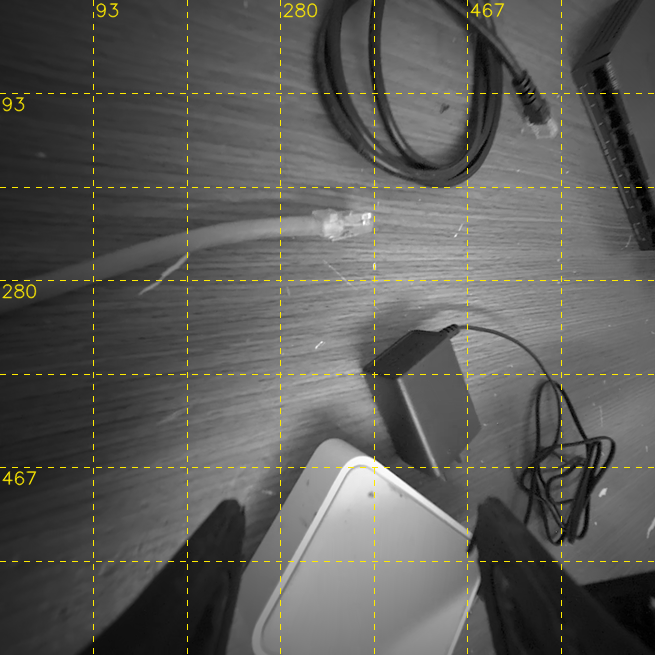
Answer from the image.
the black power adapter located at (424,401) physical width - 4.1 centimetres.
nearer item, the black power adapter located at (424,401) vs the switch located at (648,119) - The black power adapter.
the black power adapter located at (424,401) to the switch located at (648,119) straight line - 27.2 centimetres.
